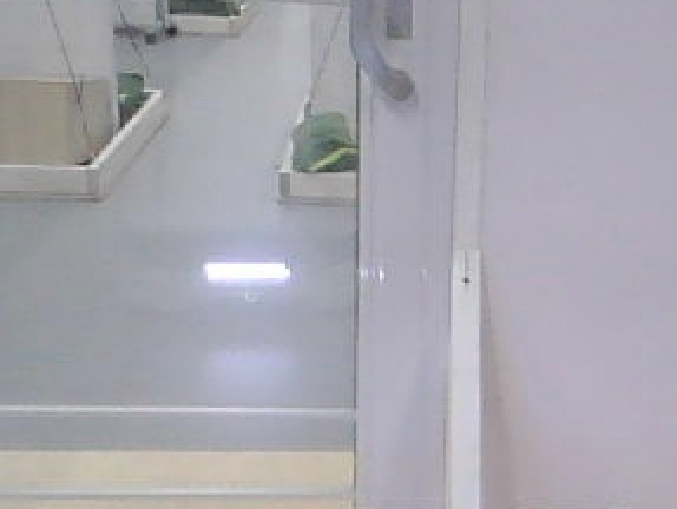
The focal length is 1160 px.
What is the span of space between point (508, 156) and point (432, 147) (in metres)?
0.086

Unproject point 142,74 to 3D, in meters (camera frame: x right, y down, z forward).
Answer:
(-0.202, -0.190, 1.277)

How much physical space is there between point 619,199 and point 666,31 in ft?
0.622

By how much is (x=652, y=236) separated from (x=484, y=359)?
0.239 meters

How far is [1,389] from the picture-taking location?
4.549ft

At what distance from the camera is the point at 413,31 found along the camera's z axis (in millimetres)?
1225

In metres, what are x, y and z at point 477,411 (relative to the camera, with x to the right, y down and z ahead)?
(0.150, 0.169, 1.250)

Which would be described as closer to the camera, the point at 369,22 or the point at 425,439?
the point at 369,22

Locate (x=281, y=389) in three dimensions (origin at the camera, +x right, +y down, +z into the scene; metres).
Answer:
(-0.064, 0.158, 1.374)

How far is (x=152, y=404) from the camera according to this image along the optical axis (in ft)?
4.534

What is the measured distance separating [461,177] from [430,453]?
33.5cm

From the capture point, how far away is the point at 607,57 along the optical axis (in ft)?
4.076

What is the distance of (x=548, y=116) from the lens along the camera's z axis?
1263 millimetres

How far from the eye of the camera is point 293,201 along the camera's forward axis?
1310 mm

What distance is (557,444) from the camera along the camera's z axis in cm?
136.4

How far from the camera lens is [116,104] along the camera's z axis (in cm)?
129.0

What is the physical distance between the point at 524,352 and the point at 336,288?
23.0cm

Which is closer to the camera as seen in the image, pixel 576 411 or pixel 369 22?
pixel 369 22

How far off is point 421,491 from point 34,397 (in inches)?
17.94

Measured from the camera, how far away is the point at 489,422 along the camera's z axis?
53.58 inches
